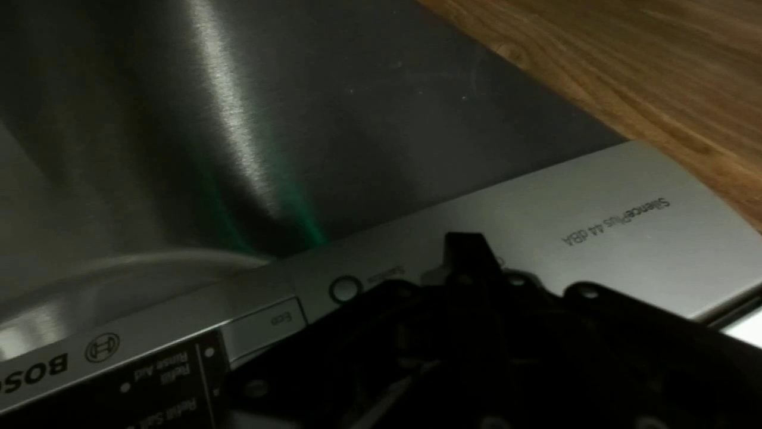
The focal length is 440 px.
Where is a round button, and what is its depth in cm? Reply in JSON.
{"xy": [340, 291], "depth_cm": 17.1}
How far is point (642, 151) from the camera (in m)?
0.232
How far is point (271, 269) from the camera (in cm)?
17.8
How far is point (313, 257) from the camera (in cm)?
18.2
